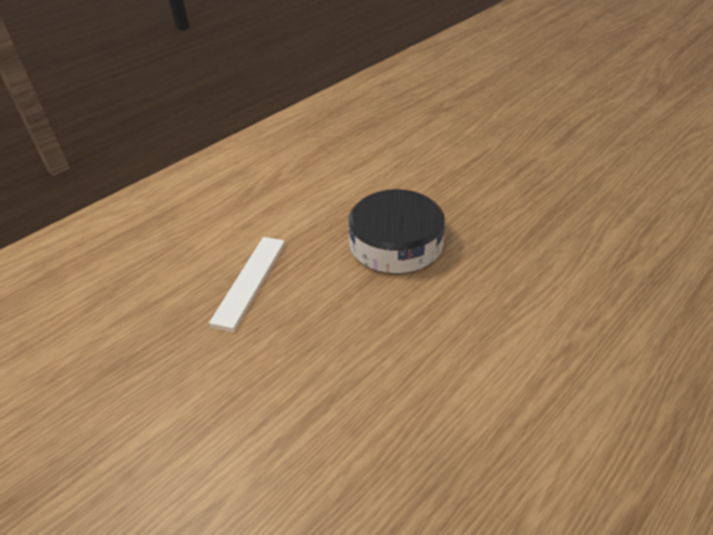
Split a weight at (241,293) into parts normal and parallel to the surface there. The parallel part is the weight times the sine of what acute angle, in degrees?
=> 0
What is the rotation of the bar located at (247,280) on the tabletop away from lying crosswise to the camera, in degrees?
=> 74
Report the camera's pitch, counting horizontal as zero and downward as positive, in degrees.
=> 43
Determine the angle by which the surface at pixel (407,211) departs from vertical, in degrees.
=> 90
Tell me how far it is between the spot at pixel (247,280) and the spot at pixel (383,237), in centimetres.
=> 12
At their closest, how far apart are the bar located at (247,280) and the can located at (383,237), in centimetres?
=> 6
